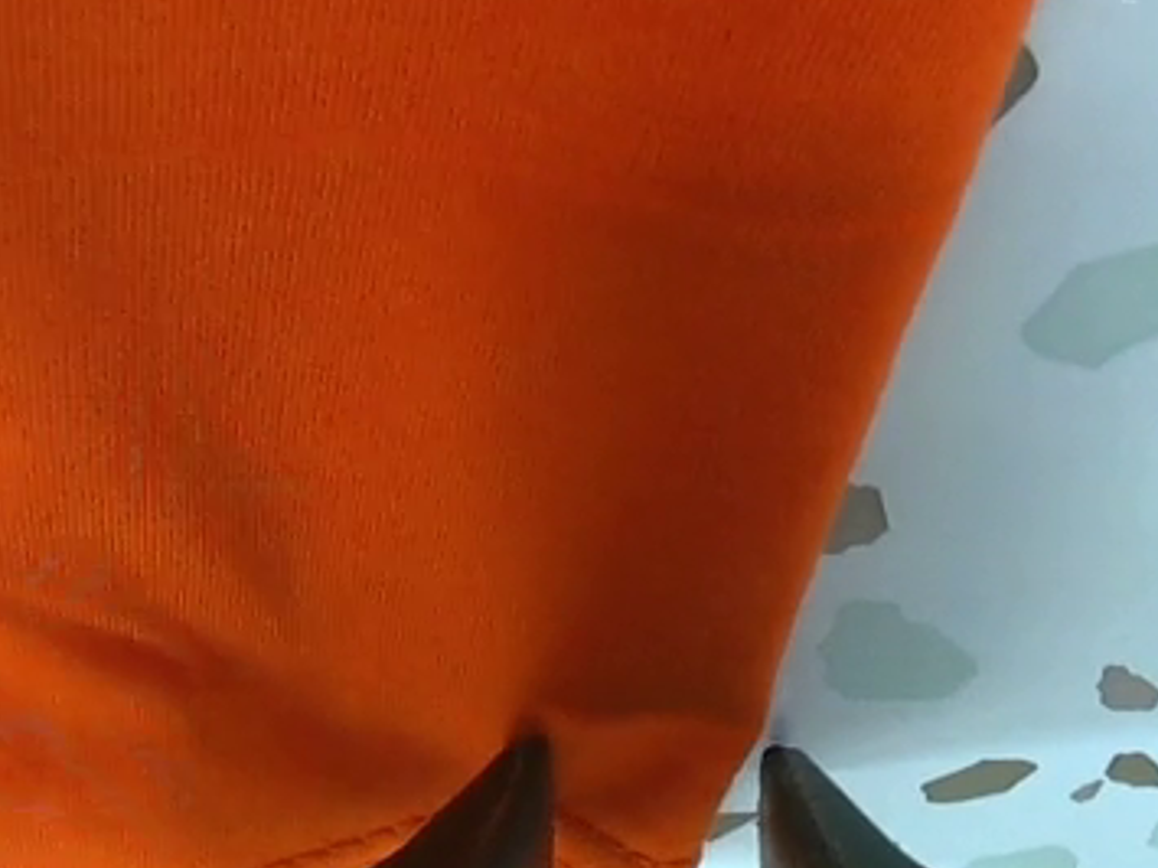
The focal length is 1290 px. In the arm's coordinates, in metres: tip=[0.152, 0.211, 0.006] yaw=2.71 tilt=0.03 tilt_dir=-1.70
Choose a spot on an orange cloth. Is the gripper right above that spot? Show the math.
Orange cloth: at (252, 311)
Where the gripper would land: (653, 778)
Offset right in the picture ≈ -0.030 m
Offset up in the picture ≈ 0.068 m
Picture right, in the arm's axes = (cos(yaw), sin(yaw)) = (cos(2.71), sin(2.71)) = (-0.908, 0.418)
Picture up, in the arm's axes = (-sin(yaw), cos(yaw)) = (-0.418, -0.908)
Move = offset right × picture right + offset up × picture up = -0.030 × (-0.908, 0.418) + 0.068 × (-0.418, -0.908) = (-0.001, -0.074) m
New position = tip + move = (0.152, 0.211) + (-0.001, -0.074) = (0.151, 0.137) m
Length of the move = √((-0.001)² + (-0.074)²) = 0.074 m
Lined up (within 0.02 m)? 0.074 ≥ 0.02, so no
